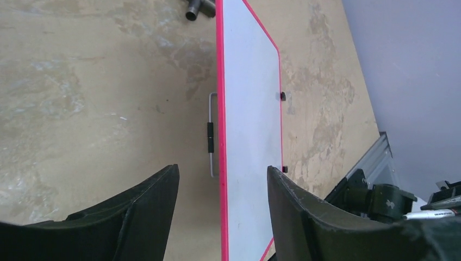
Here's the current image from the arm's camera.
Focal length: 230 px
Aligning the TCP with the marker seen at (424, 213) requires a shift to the right.
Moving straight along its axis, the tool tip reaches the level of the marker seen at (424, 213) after 1.1 centimetres.
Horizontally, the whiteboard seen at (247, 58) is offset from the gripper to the right.
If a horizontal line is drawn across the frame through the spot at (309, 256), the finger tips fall above it.
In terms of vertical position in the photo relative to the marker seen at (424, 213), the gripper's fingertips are further up.
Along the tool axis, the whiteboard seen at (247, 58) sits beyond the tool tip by 18.3 centimetres.
